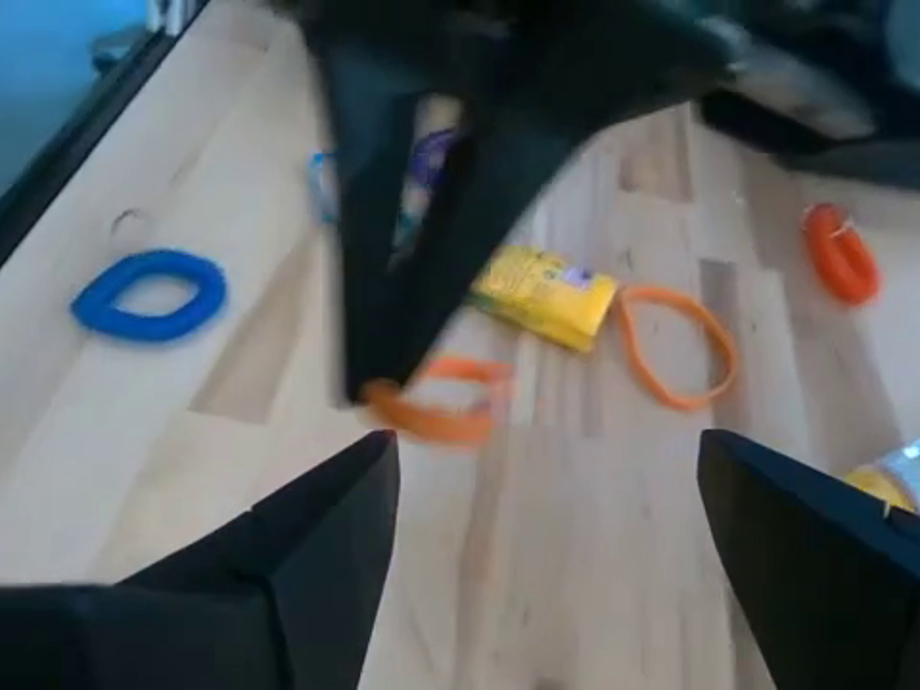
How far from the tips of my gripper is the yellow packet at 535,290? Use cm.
17.5 cm
